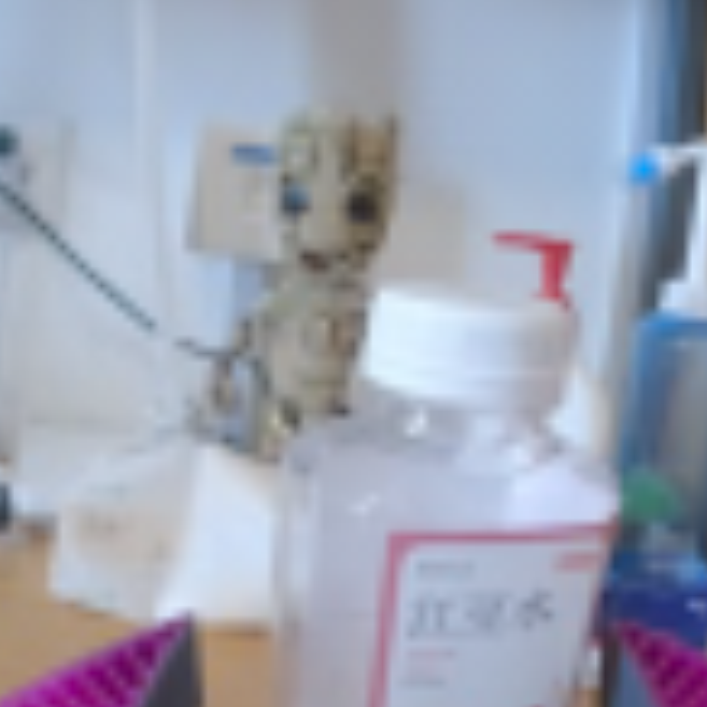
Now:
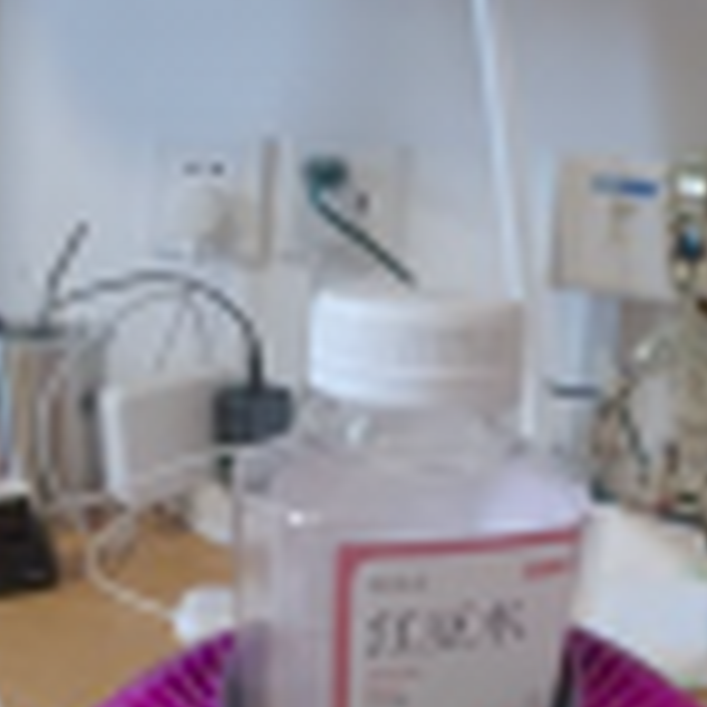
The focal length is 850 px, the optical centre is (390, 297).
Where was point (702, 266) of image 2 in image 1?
[304, 219]
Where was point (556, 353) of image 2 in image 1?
[198, 315]
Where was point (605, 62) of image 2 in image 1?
[261, 41]
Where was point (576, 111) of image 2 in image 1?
[230, 86]
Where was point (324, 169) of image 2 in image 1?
out of view
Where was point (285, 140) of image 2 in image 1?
out of view
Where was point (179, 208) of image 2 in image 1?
out of view
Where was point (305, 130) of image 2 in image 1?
out of view
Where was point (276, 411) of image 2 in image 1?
out of view
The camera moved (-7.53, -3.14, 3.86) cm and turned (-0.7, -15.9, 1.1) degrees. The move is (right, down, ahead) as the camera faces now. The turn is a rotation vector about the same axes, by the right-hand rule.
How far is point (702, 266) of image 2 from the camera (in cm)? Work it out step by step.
Match in image 1: (304, 219)
Lens distortion: too large to triangulate
Depth ≈ 39.2 cm
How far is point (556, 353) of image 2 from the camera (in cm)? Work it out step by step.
Match in image 1: (198, 315)
Lens distortion: small
Corrected for the turn = (198, 315) rotated by (0.7, 15.9, -1.1) degrees = (437, 306)
Parallax in x = 437 − 556 = -119 px
Pixels from centre = 437 − 390 = 47 px
Depth = (focal length × move right − pixels from centre × move ahead) / parallax = (850 × (-7.53) − 47 × 3.86) / (-119) = (-6400.5 − 181.42) / (-119) = -6581.92 / (-119) = 55.3 cm
